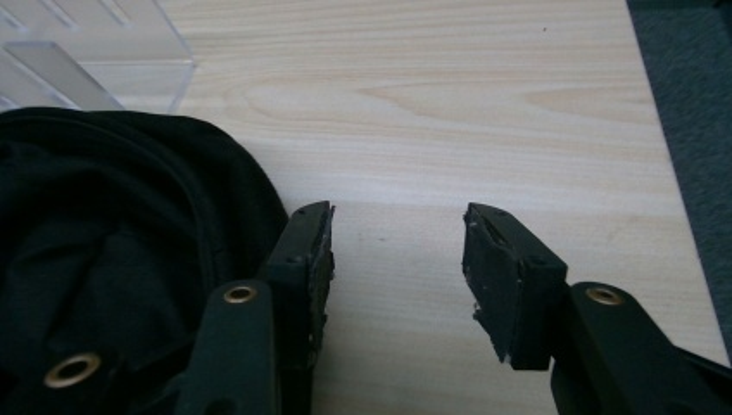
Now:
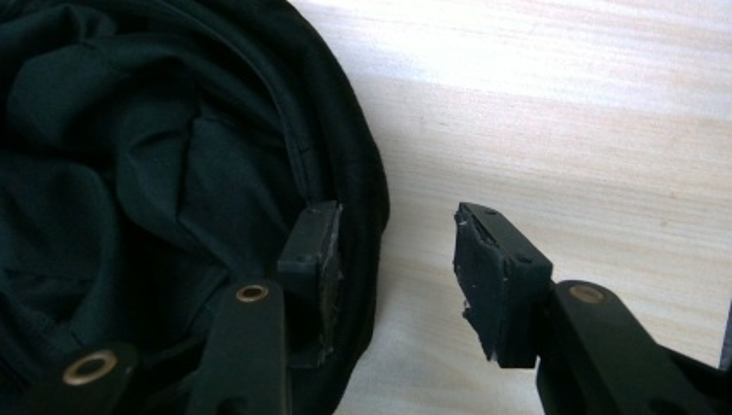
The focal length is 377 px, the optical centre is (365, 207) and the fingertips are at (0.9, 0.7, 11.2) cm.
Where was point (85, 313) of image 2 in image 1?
out of view
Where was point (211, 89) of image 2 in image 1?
[134, 208]
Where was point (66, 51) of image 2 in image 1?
out of view
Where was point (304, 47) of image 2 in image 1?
[231, 159]
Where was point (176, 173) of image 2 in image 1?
[65, 290]
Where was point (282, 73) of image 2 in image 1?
[203, 180]
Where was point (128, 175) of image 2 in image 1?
[4, 292]
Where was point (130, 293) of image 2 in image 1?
out of view
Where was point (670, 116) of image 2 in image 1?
[599, 216]
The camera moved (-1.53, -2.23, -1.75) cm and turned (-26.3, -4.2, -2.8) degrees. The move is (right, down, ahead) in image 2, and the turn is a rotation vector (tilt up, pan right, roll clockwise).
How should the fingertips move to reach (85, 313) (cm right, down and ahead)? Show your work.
In image 1: out of view, so can't triangulate
Depth ≈ 13.7 cm
Right of the camera = (x - centre x) * depth / focal length = (85 - 365) * 13.7 / 377 = -10.2 cm
Down from the camera = (y - centre y) * depth / focal length = (313 - 207) * 13.7 / 377 = 3.9 cm
From the fingertips = (right, down, depth) - fingertips = (-10.2, 3.9, 13.7) - (0.9, 0.7, 11.2) = (-11.1, 3.2, 2.5) cm
Between the fingers? no
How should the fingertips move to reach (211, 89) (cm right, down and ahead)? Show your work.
In image 1: (134, 208)
Lens distortion: small
Without the rotation = (134, 208) rotated by (26.3, 4.2, 2.8) degrees = (151, 14)
Parallax in y = 14 - 89 = -75 px
Pixels from centre = 14 - 207 = -193 px
Depth = (focal length * move down - pixels from centre * move ahead) / parallax = (377 * (-2.23) - (-193) * (-1.75)) / (-75) = (-840.71 - 337.75) / (-75) = -1178.46 / (-75) = 15.7 cm
Right of the camera = (x - centre x) * depth / focal length = (211 - 365) * 15.7 / 377 = -6.4 cm
Down from the camera = (y - centre y) * depth / focal length = (89 - 207) * 15.7 / 377 = -4.9 cm
From the fingertips = (right, down, depth) - fingertips = (-6.4, -4.9, 15.7) - (0.9, 0.7, 11.2) = (-7.3, -5.6, 4.5) cm
Between the fingers? no
